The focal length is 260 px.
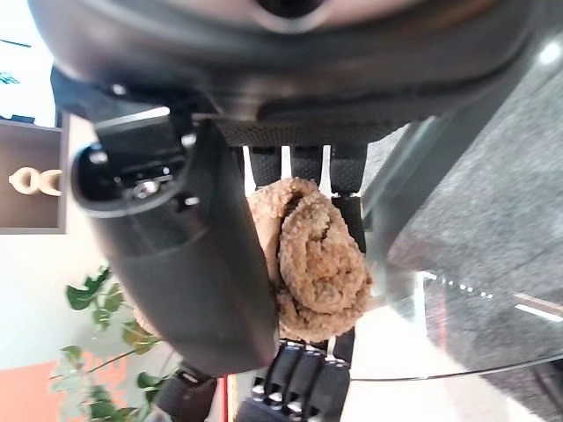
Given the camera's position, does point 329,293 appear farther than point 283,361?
No

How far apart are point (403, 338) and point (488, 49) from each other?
78.1 centimetres

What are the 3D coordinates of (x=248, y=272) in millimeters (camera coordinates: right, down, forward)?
(-10, 17, 83)

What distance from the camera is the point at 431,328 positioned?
62.4 centimetres

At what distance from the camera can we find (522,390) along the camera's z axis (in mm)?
475

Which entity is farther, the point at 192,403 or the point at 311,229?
the point at 192,403

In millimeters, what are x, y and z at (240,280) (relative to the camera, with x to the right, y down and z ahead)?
(-12, 19, 80)

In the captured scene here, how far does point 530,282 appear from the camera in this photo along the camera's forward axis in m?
0.48

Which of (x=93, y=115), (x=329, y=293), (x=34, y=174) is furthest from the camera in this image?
(x=34, y=174)

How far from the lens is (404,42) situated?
0.145ft

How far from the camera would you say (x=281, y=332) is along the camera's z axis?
108mm

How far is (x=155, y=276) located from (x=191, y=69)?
1.85 inches

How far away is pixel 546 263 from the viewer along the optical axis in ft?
1.51

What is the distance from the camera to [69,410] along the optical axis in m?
0.94

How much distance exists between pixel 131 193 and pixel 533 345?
0.68m

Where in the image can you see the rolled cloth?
(317,259)

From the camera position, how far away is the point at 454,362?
0.58 m

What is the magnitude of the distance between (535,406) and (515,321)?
0.482 ft
